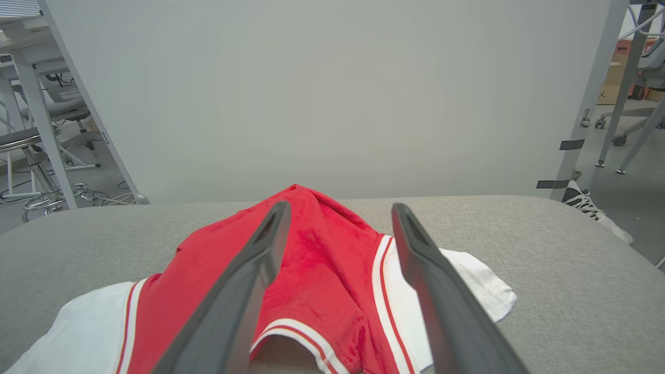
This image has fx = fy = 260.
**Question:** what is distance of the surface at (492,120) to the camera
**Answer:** Close to 20.2 inches.

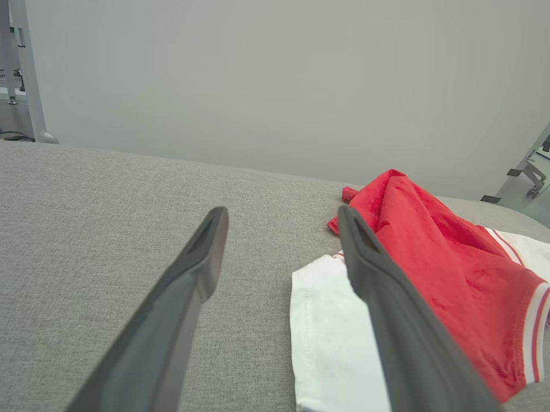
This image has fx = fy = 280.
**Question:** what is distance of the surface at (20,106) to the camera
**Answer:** Close to 46.9 inches.

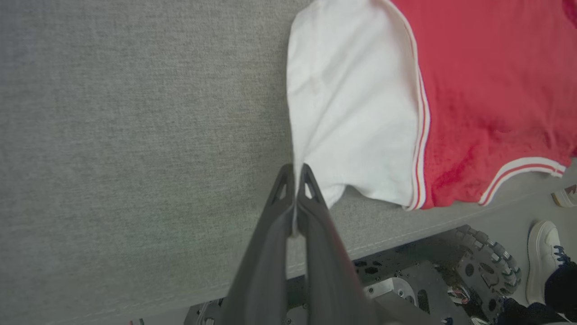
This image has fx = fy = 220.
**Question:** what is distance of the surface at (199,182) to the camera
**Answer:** Close to 4.9 inches.

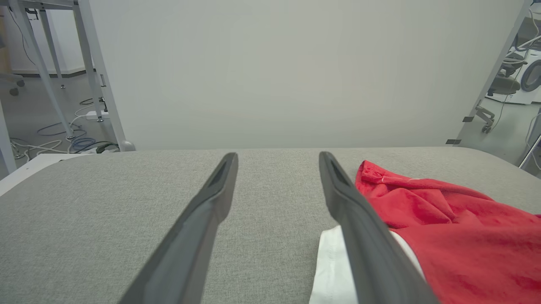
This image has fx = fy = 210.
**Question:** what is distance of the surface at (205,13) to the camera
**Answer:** Close to 19.7 inches.

